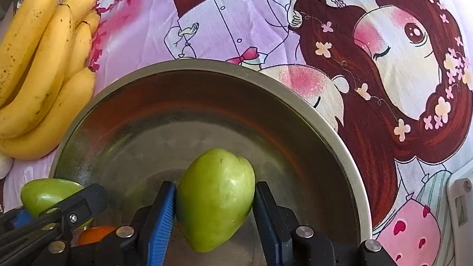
Operator: To reach the steel bowl near (140, 133) from the image centre, should the gripper move away from or towards the image's right edge?
Robot: Away from
Operator: Suppose the robot picks up the pear-shaped green fruit near (214, 195), then the orange near (93, 234). Which way does its hand move between the picks, left or right?
Robot: Left
Operator: If I crop a thin strip at a time from the left side, which of the pear-shaped green fruit near (214, 195) or the orange near (93, 234) stays in the picture longer?
Robot: The pear-shaped green fruit
